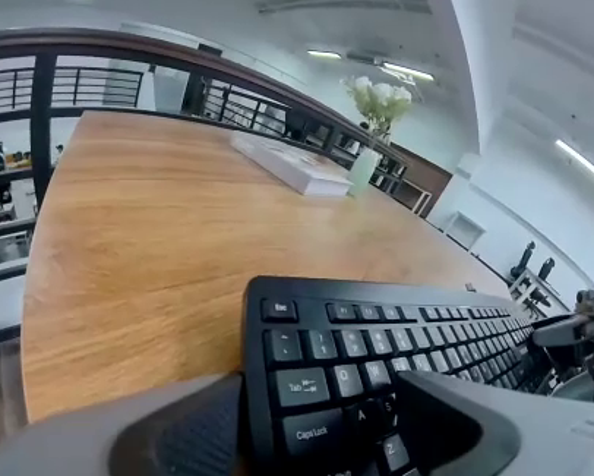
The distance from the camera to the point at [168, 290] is five inches.
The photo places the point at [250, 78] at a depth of thirty inches.
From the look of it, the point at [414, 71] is one hundred forty inches from the camera.
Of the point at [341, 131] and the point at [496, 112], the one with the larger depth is the point at [496, 112].
